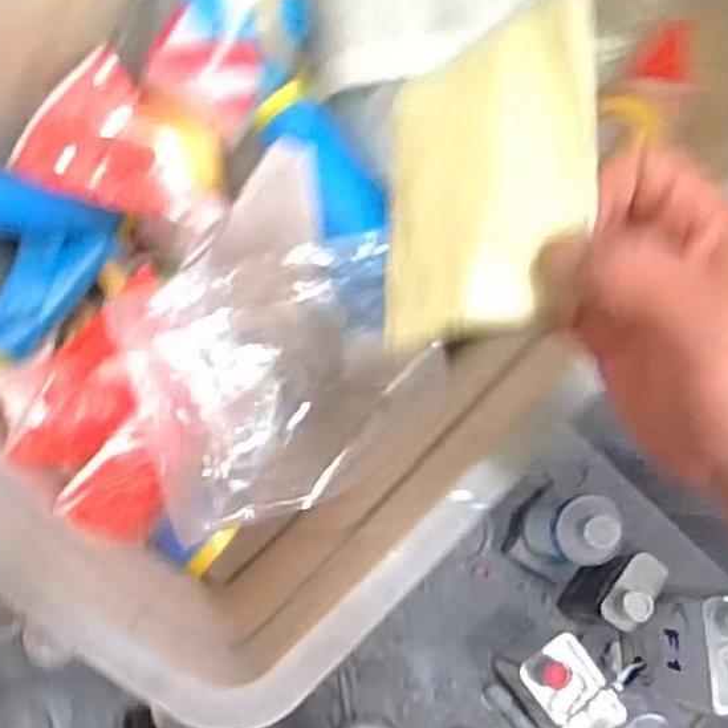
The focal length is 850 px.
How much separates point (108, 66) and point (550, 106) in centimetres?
45.5

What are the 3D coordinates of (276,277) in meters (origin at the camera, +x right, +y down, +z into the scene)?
(-0.063, -0.055, 0.602)

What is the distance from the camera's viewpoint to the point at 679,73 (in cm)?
66.6

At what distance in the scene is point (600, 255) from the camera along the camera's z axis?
0.312m

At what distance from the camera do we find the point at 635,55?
2.094 feet

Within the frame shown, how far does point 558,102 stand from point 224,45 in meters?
0.383

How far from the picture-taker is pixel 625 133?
27.34 inches

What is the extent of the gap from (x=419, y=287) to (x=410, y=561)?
15.0 centimetres

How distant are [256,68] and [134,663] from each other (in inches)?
18.64

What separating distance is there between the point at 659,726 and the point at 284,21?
1176 millimetres

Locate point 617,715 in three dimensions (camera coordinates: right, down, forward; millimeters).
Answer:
(398, 558, 1305)

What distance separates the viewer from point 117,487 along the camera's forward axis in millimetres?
538

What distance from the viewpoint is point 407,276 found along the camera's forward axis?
36.1 centimetres

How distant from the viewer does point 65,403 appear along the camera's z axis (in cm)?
51.9

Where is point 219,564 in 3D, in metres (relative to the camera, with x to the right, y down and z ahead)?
(-0.126, 0.174, 0.704)

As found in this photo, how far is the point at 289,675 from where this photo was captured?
0.401 meters

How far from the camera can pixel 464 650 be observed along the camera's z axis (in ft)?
4.590

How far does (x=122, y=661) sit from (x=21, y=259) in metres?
0.388
